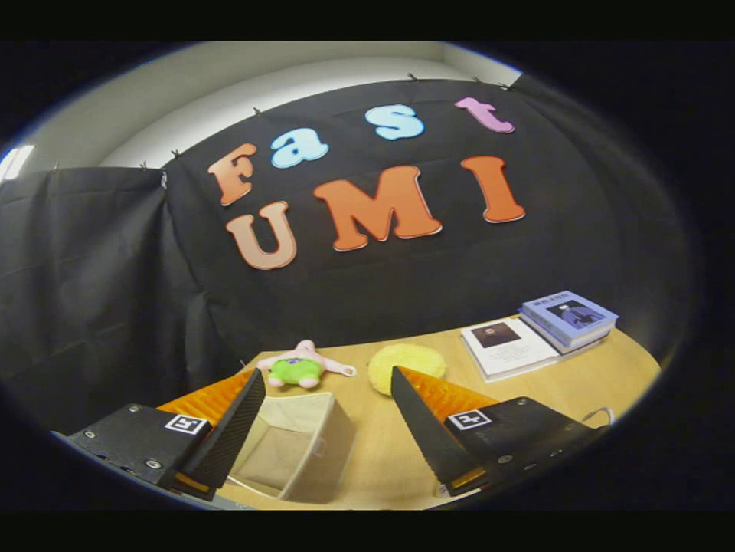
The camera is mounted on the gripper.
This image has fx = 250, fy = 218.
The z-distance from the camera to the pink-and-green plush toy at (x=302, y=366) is 54.2 cm.
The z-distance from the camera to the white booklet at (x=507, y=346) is 50.4 cm.
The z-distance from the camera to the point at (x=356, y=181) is 76.2 cm.
